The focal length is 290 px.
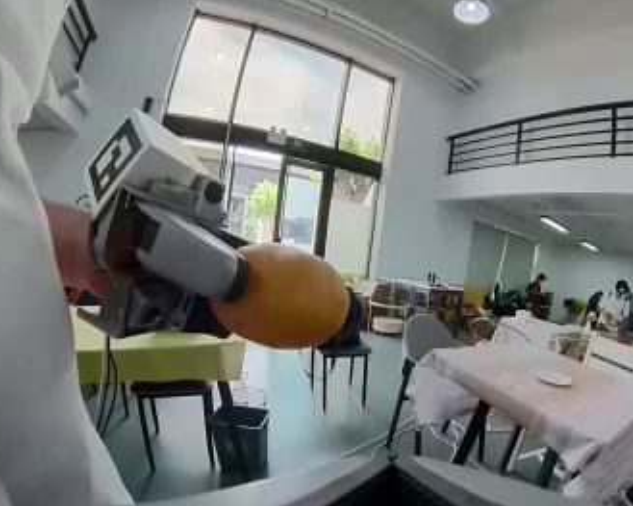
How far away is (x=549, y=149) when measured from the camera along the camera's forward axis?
3341 millimetres

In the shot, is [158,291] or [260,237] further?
[260,237]

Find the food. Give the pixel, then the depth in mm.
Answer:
[283, 295], 154 mm

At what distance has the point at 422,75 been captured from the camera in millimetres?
5076

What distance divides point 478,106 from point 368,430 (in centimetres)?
573.4

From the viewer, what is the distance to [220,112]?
4329mm

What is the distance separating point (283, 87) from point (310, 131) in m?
0.81

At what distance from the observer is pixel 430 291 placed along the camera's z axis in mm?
3782

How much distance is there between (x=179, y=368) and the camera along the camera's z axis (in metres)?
1.01

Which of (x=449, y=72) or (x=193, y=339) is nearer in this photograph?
(x=193, y=339)

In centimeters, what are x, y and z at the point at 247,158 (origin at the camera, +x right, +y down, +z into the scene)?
(-104.9, -140.3, 454.1)

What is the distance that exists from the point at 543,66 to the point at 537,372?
5257mm

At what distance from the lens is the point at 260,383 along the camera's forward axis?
2206 millimetres

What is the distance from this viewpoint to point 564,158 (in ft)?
9.96

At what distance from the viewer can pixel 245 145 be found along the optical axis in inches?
175.06

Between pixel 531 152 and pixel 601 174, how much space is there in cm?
125.0

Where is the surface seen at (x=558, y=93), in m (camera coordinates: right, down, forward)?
(3.323, -2.632, 3.264)

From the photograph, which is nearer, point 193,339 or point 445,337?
point 193,339
